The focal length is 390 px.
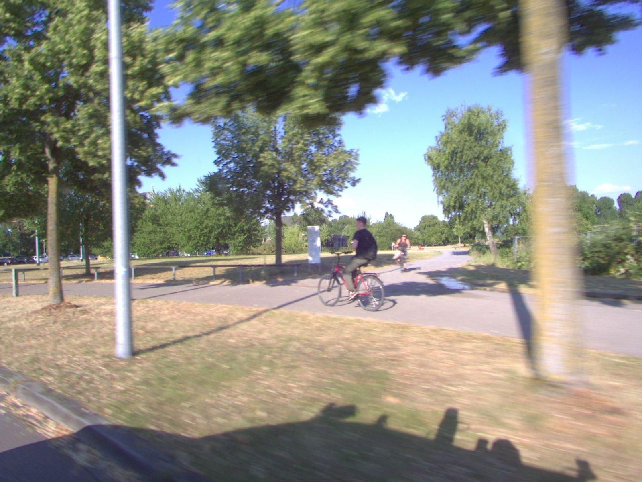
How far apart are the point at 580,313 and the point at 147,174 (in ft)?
28.1

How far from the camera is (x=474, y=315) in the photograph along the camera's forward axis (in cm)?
737

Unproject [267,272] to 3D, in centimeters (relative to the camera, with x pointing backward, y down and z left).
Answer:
(-1636, 128, 223)

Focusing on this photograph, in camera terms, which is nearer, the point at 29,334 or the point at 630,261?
the point at 29,334

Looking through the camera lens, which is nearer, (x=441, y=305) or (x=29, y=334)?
(x=29, y=334)

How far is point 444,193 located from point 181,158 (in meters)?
24.9

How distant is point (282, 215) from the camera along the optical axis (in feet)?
55.8

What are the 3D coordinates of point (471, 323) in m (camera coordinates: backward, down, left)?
(-6.72, 1.34, -2.53)

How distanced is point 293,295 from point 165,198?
157ft

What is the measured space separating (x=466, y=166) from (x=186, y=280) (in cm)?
2117

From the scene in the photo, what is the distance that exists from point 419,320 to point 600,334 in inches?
103

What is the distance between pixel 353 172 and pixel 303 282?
580 cm

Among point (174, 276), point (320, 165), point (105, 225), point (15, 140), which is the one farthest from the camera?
point (105, 225)

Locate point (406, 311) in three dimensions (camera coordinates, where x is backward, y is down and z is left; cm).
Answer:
(-792, 136, -171)

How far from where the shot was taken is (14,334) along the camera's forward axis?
6666 mm

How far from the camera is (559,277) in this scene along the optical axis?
10.6 ft

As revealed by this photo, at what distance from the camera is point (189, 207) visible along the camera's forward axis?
4546cm

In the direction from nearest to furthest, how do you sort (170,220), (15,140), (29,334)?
(29,334), (15,140), (170,220)

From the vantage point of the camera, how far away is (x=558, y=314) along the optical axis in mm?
3209

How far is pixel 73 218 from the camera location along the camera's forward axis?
18.7 meters

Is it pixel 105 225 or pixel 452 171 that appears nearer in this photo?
pixel 105 225

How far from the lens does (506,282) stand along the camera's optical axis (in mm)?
12177

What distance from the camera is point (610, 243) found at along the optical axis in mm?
15425
